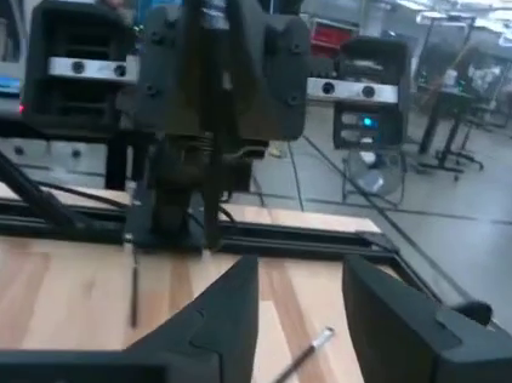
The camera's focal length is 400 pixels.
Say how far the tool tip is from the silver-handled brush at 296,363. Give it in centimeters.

The gap between the jaw tips and the silver-handled brush at 296,363 is about 33.7 centimeters.

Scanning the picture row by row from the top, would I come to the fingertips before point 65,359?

Yes.

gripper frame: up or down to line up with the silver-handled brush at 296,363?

In the gripper's frame, the vertical direction toward the silver-handled brush at 296,363 is down.

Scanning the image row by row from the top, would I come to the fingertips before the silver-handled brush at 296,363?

Yes.

